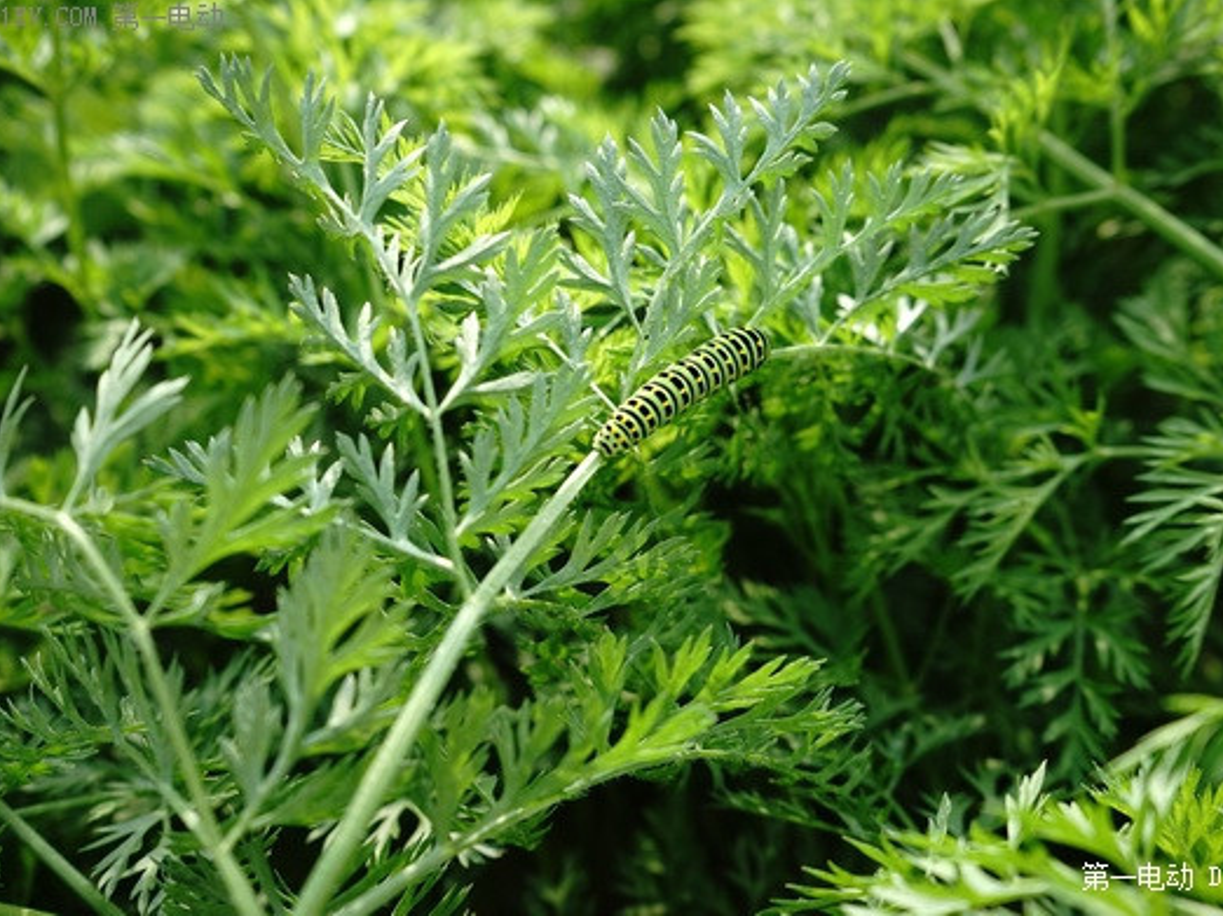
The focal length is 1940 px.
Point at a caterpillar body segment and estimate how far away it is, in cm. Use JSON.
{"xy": [682, 387], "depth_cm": 35.4}
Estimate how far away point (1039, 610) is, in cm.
42.4
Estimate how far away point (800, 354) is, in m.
0.393
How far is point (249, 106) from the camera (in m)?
0.347
